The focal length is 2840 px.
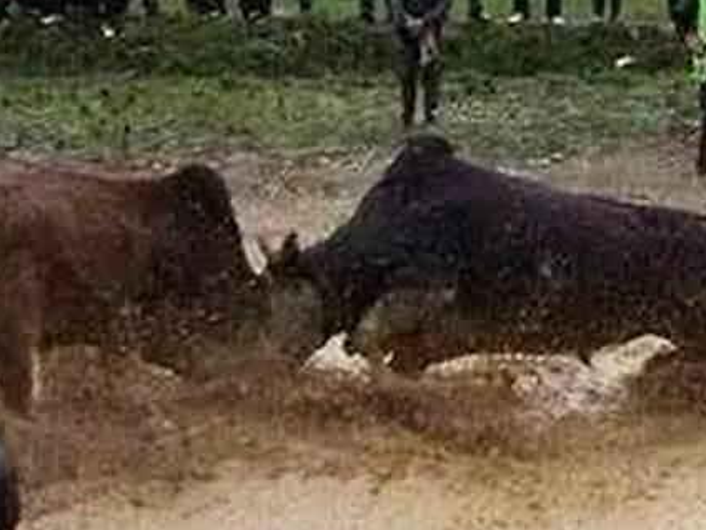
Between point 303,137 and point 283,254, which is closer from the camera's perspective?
point 283,254

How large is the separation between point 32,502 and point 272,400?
1.40 m

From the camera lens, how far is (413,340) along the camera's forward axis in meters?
12.8

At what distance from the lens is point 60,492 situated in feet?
38.1

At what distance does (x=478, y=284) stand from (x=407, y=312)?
14.6 inches

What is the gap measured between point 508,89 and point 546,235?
837cm

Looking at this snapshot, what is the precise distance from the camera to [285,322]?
1265 cm

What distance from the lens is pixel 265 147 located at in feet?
62.7

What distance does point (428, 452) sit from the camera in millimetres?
12180

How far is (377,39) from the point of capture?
22.3 m

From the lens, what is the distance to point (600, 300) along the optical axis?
1287 cm

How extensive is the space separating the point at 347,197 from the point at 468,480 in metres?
5.81

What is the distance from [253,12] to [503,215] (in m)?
10.6

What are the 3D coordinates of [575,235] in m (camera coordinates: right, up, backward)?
(1.01, 0.13, -12.91)

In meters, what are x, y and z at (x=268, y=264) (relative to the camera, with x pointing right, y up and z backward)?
(-0.38, 0.00, -12.70)

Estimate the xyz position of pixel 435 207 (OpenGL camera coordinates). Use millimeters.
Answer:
(373, 260, -12873)

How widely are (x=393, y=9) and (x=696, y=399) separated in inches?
371

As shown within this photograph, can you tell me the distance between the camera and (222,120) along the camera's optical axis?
20110mm

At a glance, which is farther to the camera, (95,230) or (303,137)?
(303,137)

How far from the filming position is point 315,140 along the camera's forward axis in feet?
63.5
